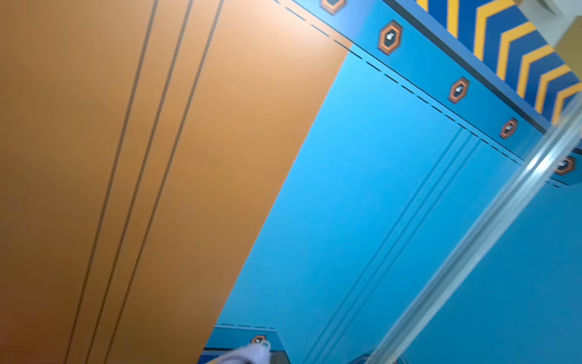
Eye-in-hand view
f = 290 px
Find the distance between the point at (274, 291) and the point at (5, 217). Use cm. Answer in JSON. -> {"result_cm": 50.5}
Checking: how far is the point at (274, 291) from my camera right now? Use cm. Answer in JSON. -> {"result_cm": 67.1}
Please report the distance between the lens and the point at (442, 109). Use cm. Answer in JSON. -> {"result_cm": 61.1}
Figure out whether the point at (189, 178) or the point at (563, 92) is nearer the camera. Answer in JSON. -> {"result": "point at (189, 178)"}
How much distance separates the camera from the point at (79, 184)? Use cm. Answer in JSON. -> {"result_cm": 42.2}
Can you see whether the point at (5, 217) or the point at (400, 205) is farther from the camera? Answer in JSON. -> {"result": "point at (400, 205)"}
